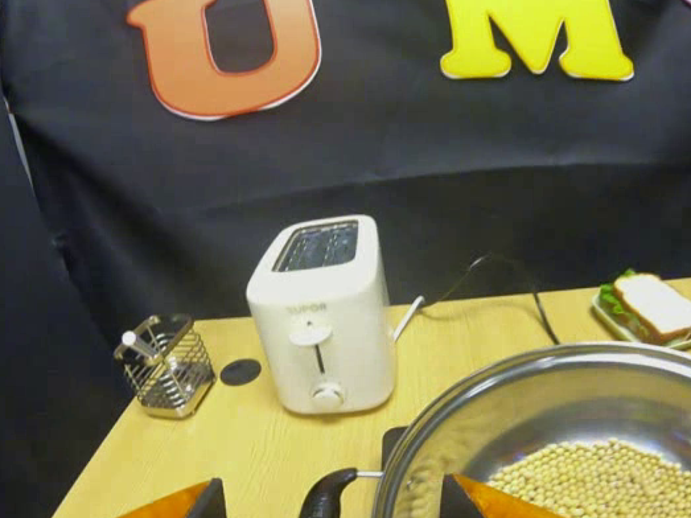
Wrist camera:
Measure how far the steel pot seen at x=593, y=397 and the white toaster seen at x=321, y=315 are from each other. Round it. 22 centimeters.
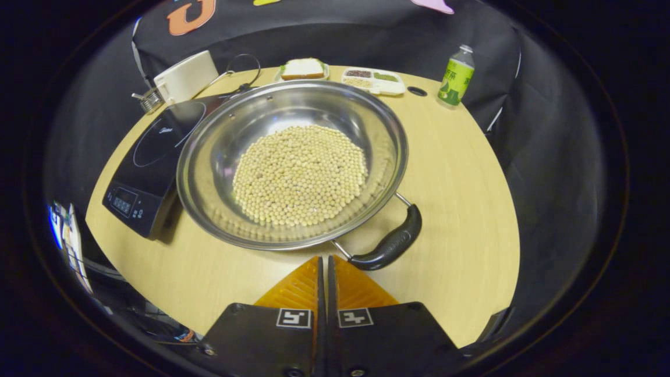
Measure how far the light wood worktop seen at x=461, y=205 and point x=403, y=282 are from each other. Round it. 15 centimeters.
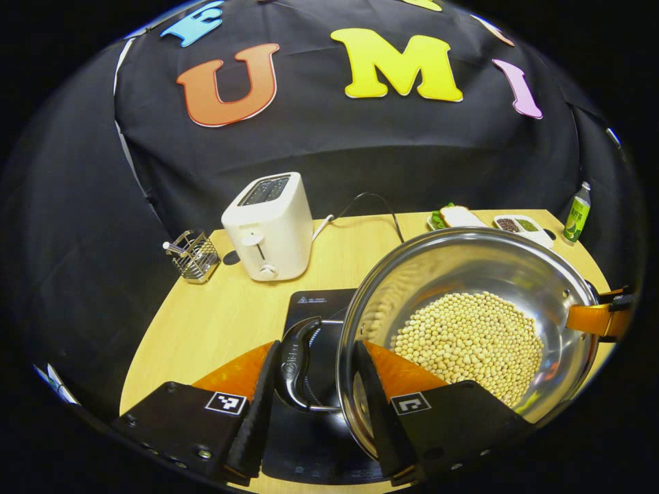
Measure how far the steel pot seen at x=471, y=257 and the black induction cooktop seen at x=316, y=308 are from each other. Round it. 20 centimeters.
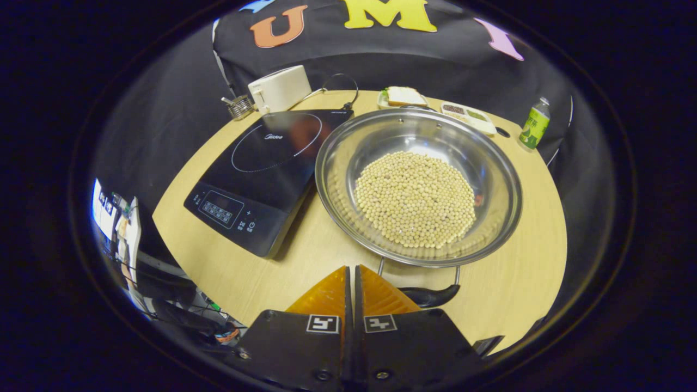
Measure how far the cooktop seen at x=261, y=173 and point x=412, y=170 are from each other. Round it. 24 centimeters.
